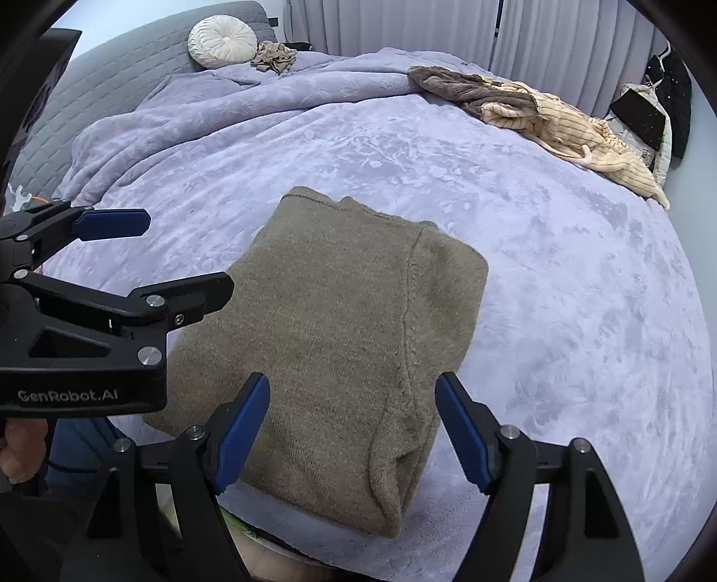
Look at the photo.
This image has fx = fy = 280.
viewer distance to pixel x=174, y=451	6.2 cm
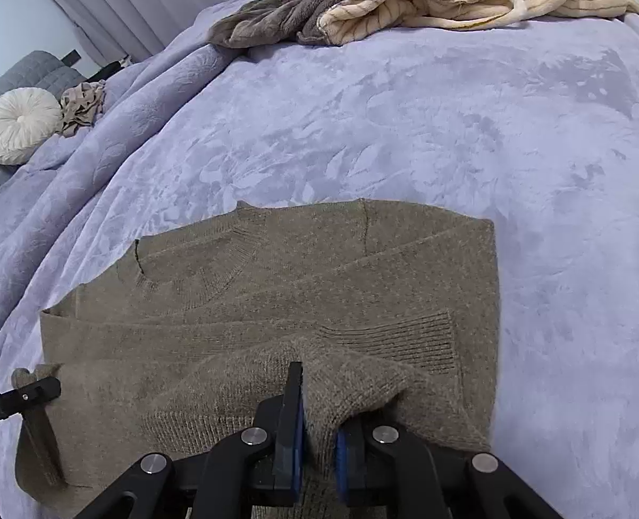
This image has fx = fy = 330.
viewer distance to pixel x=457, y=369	13.4 cm
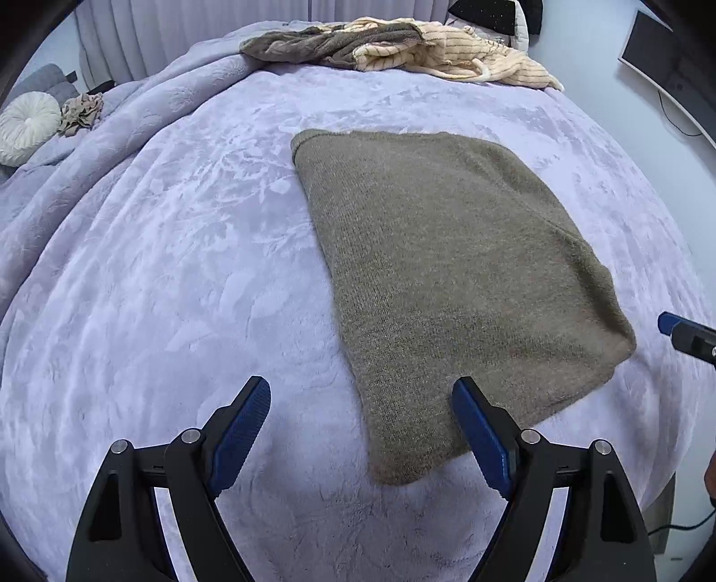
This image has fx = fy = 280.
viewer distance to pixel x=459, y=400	10.6 cm
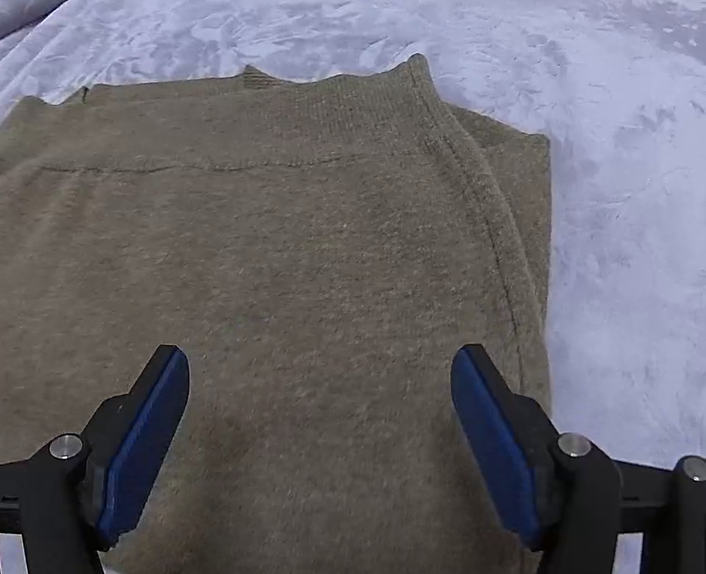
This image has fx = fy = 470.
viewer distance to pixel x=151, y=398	9.3 cm
